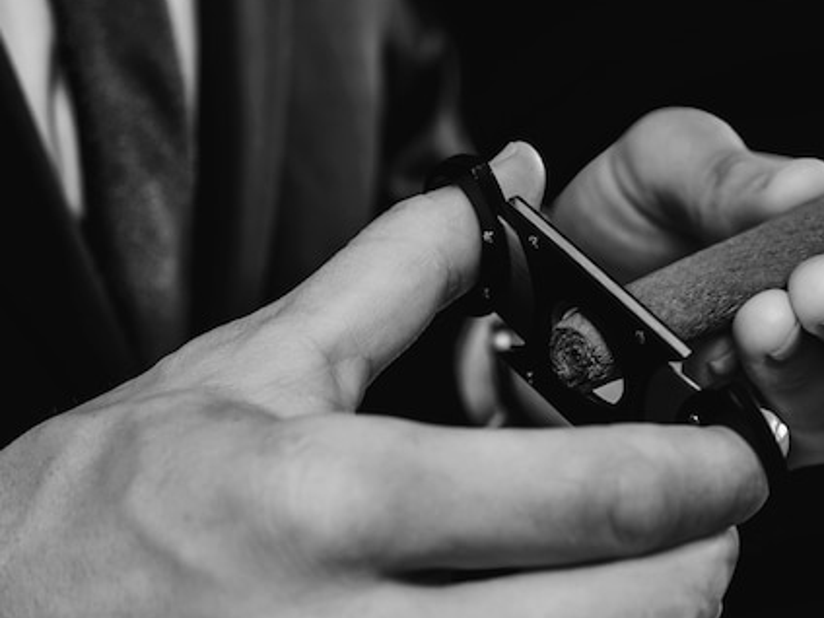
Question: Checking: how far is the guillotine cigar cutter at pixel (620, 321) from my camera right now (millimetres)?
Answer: 282

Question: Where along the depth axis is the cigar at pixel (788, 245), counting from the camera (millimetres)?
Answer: 332

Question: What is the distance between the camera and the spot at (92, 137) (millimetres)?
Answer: 411

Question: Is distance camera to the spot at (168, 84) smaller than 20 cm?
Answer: Nope

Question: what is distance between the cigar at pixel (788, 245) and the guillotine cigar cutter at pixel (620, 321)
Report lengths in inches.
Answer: 2.5

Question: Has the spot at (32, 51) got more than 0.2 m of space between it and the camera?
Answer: Yep

